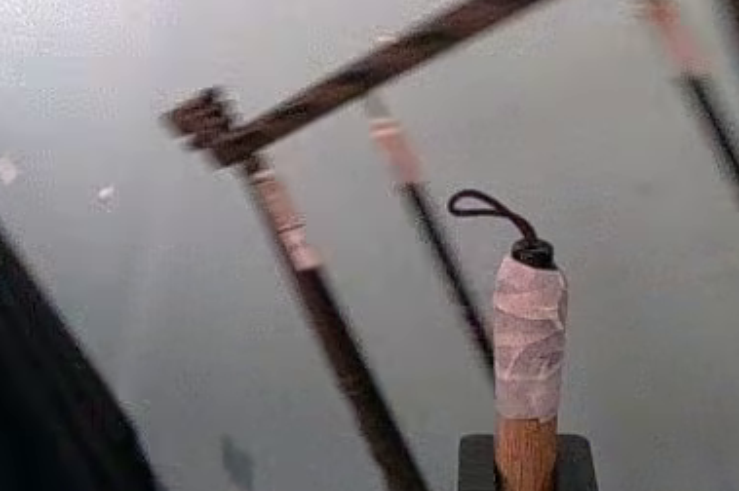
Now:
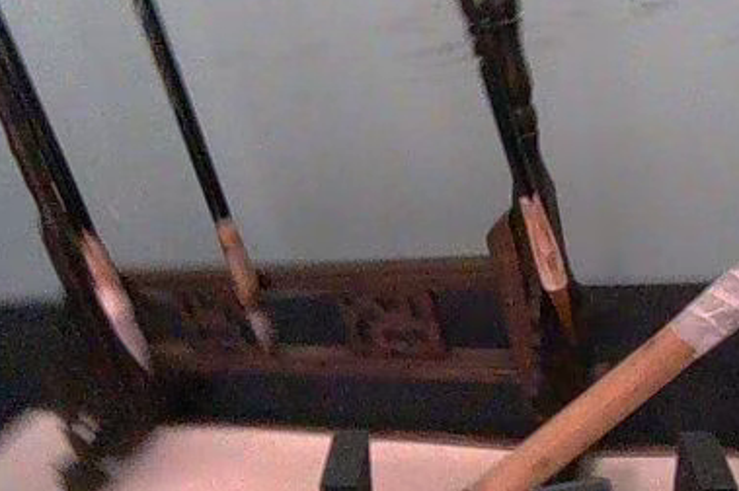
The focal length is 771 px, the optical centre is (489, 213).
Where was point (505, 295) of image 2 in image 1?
out of view
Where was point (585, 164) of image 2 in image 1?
out of view
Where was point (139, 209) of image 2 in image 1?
[456, 423]
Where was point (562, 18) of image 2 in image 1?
out of view
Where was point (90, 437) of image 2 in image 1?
out of view
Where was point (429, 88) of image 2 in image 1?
[738, 306]
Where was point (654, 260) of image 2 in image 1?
out of view
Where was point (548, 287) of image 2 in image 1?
out of view
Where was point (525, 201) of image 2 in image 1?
out of view
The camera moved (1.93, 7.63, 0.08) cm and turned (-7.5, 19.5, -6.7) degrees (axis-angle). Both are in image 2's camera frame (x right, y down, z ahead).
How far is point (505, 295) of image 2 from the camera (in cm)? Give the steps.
Same point in image 1: out of view, so can't triangulate
Depth by eye ≈ 30.3 cm
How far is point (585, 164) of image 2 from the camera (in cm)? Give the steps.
Same point in image 1: out of view, so can't triangulate
Depth by eye ≈ 45.2 cm
